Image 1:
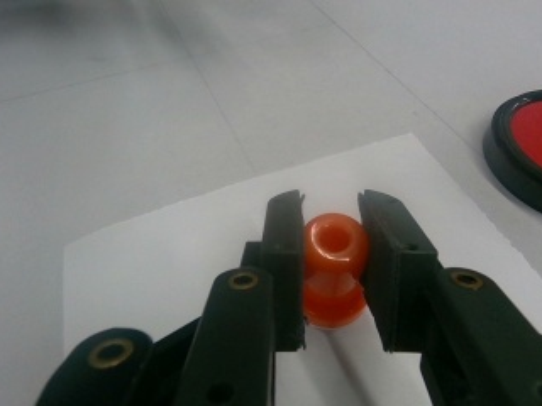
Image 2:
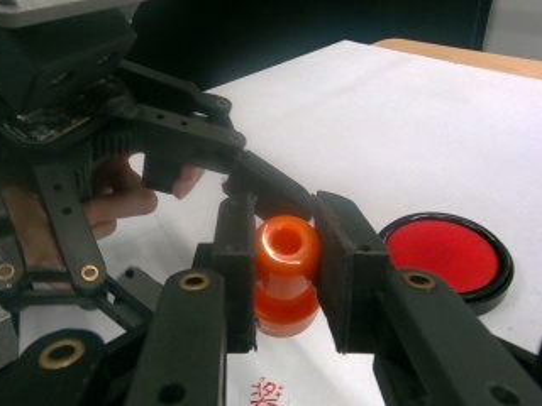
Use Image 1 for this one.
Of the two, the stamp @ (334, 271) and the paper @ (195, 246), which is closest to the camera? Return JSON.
{"estimate": "stamp"}
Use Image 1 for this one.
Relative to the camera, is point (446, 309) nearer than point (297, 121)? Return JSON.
{"estimate": true}
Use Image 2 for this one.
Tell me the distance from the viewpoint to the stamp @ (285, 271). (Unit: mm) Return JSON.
{"estimate_mm": 91}
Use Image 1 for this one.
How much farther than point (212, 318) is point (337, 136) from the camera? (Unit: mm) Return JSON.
{"estimate_mm": 105}
